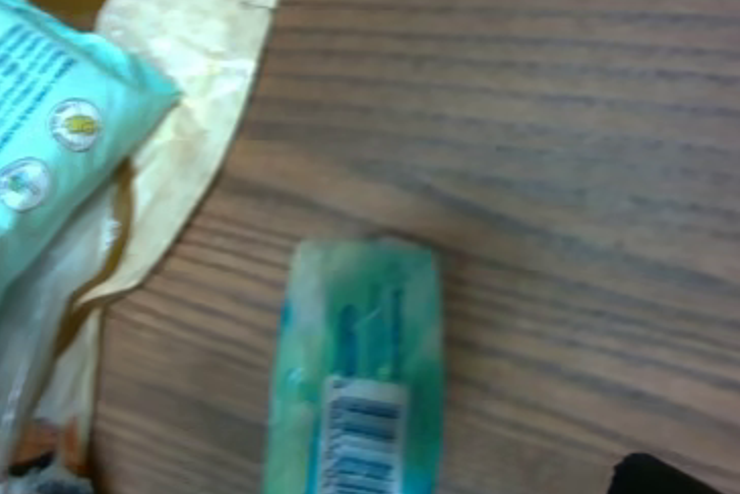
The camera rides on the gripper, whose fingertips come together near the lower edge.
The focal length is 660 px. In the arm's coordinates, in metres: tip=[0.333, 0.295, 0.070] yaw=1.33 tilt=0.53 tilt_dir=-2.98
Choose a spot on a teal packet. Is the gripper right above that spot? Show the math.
Teal packet: at (356, 405)
Spot straight below the gripper: (331, 436)
Error right in the picture ≈ 0.005 m
Error up in the picture ≈ 0.006 m
Picture right, in the arm's axes = (cos(yaw), sin(yaw)) = (cos(1.33), sin(1.33)) = (0.238, 0.971)
Picture up, in the arm's axes = (-sin(yaw), cos(yaw)) = (-0.971, 0.238)
Move = error right × picture right + error up × picture up = 0.005 × (0.238, 0.971) + 0.006 × (-0.971, 0.238) = (-0.005, 0.006) m
Goal = tip + move = (0.333, 0.295) + (-0.005, 0.006) = (0.328, 0.301) m
Length of the move = √((-0.005)² + 0.006²) = 0.008 m
Lined up (within 0.02 m)? 0.008 < 0.02, so yes
